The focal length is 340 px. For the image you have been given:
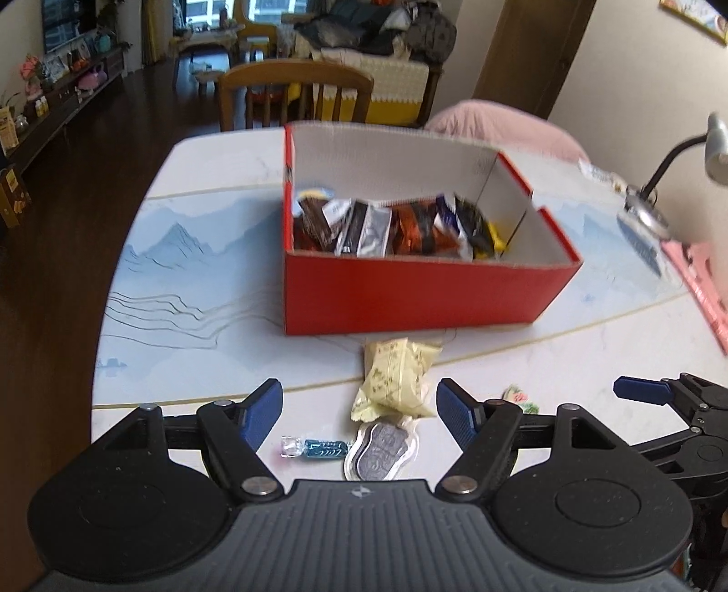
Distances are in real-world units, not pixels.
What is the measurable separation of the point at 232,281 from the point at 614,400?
461 millimetres

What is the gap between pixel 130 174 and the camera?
1.55m

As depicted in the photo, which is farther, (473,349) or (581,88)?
(581,88)

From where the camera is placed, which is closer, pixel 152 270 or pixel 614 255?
pixel 152 270

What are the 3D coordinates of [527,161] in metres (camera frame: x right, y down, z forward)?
(0.381, -0.324, 0.662)

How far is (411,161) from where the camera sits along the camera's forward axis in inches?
15.73

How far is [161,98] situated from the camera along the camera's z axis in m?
2.28

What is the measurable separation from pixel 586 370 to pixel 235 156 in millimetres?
570

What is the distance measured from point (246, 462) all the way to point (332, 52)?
2001 millimetres

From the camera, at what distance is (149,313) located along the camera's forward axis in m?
0.29

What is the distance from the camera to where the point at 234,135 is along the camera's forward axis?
0.51 m

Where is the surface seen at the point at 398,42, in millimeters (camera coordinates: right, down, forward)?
(234, -1577, 1607)

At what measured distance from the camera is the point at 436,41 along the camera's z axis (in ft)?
5.16

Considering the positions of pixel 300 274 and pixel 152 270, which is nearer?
pixel 300 274

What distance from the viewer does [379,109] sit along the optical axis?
1845 mm

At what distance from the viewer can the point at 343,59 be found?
5.004 feet

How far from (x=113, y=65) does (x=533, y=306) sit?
14.379 feet
